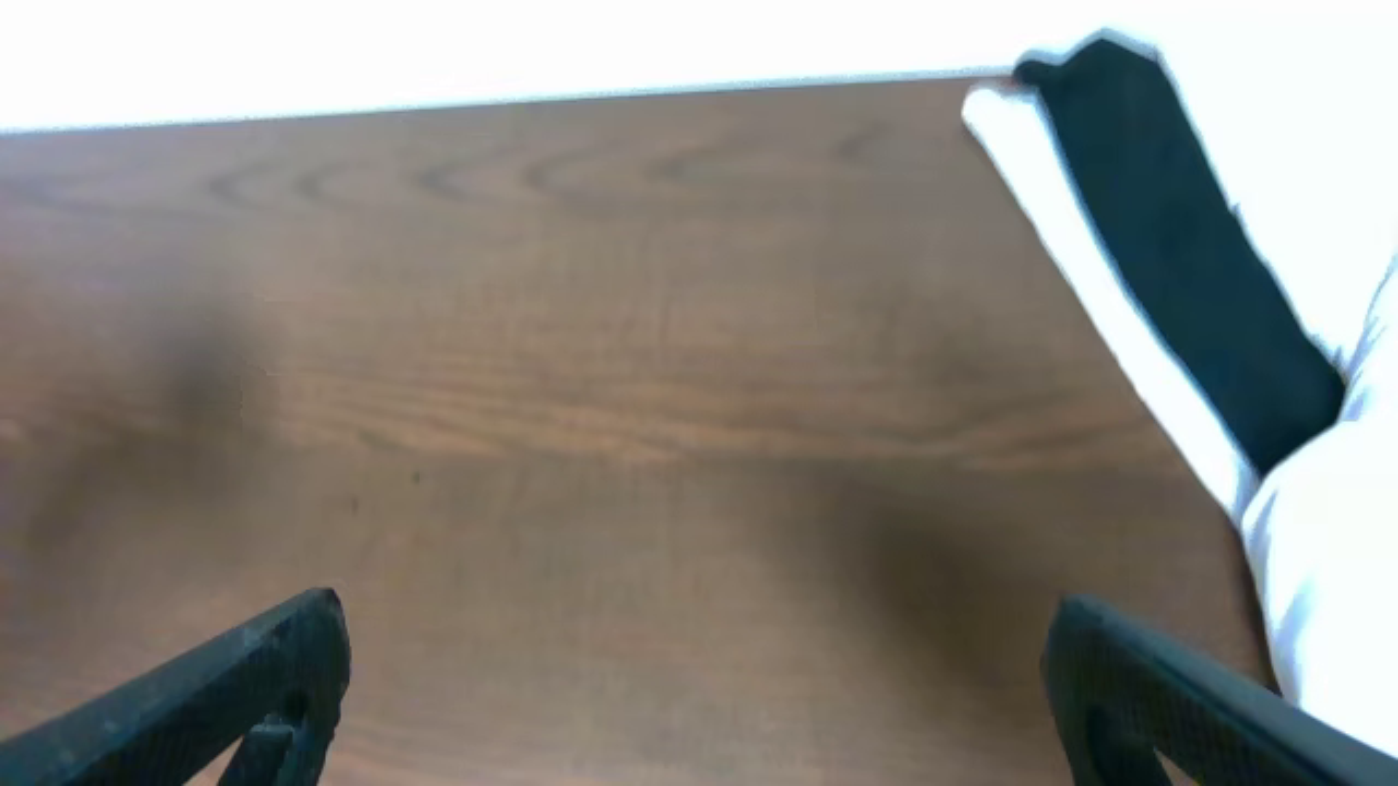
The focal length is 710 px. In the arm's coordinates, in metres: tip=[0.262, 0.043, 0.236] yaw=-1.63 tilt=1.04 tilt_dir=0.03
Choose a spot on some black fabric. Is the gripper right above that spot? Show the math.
Black fabric: at (1195, 276)
Going straight down, the gripper lands: below the picture
Error right in the picture ≈ 0.246 m
Error up in the picture ≈ 0.251 m
Picture right, in the arm's axes = (cos(yaw), sin(yaw)) = (cos(-1.63), sin(-1.63)) = (-0.059, -0.998)
Picture up, in the arm's axes = (-sin(yaw), cos(yaw)) = (0.998, -0.059)
Move = error right · picture right + error up · picture up = 0.246 · (-0.059, -0.998) + 0.251 · (0.998, -0.059) = (0.236, -0.260) m
Target = tip + move = (0.262, 0.043) + (0.236, -0.260) = (0.498, -0.217) m
Distance to move = √(0.236² + (-0.260)²) = 0.351 m
Lined up (within 0.02 m)? 0.351 ≥ 0.02, so no
